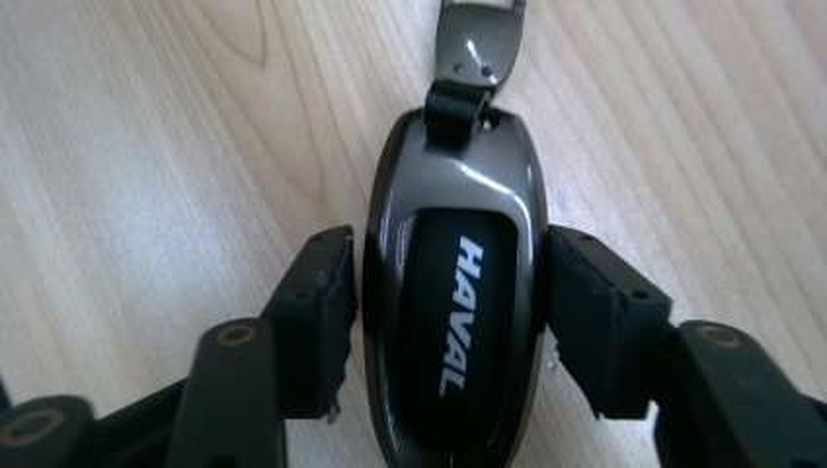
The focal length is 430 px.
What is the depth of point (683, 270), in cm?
10.8
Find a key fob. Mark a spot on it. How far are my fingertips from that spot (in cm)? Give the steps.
Where the fingertips would meet: at (446, 258), depth ≈ 11.2 cm
Key fob: at (451, 320), depth ≈ 8.2 cm
Forward = object depth - fingertip depth = 8.2 - 11.2 = -3.0 cm
Right of the fingertips ≈ -0.1 cm
Down from the fingertips ≈ 1.0 cm
Straight-line distance = √(forward² + right² + down²) = √((-3.0)² + (-0.1)² + 1.0²) = 3.2 cm
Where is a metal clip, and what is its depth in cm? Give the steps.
Pixel: (480, 28)
Edge pixels: (438, 35), (517, 47)
Size in the image = √((517 - 438)² + (47 - 35)²) = 80 px
Actual size ≈ 1.9 cm
Distance = focal length · actual size / size in the image = 430 · 1.9 / 80 = 10.2 cm
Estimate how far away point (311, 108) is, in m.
0.112
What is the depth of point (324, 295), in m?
0.071
